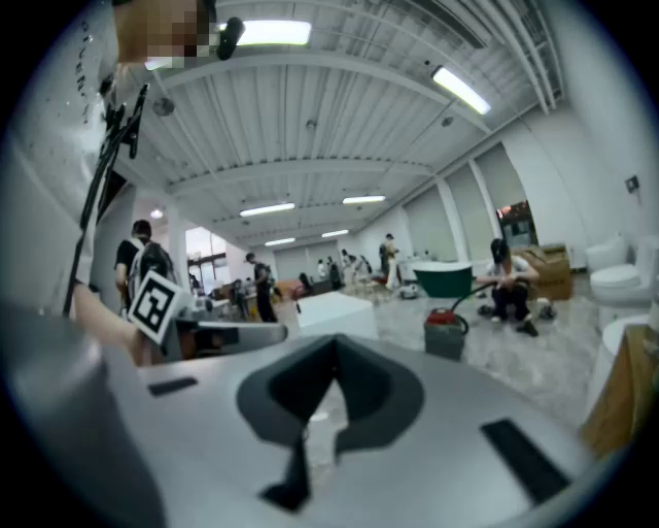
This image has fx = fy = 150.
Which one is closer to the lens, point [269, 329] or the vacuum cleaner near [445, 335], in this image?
point [269, 329]
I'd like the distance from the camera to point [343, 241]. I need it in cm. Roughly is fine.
Around 613 centimetres.
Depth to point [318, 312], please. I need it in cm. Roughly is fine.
It's 168 centimetres away.
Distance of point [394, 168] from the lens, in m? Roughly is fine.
2.88 metres or so.
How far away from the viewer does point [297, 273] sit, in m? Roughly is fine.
Roughly 6.09 metres.
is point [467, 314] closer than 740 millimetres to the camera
No.
